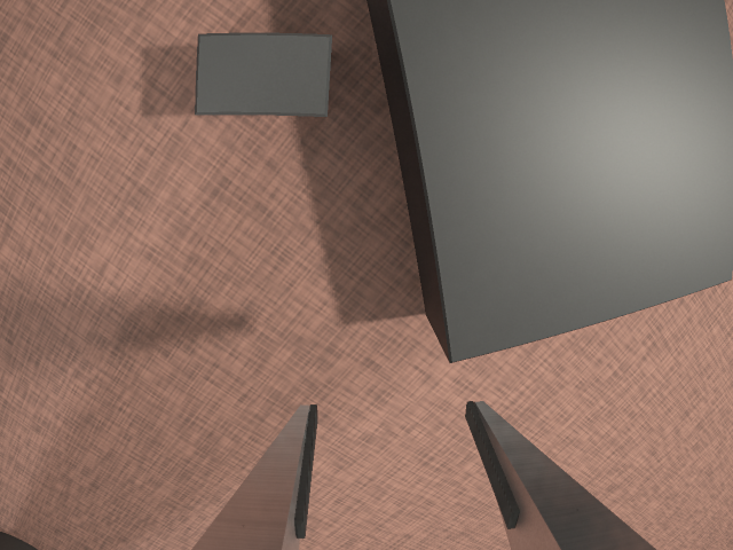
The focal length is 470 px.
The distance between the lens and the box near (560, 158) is 12.9 cm.
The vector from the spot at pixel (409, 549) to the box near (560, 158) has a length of 22.3 cm.
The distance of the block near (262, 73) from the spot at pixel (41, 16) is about 10.2 cm.
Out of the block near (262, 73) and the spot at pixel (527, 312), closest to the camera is the block near (262, 73).
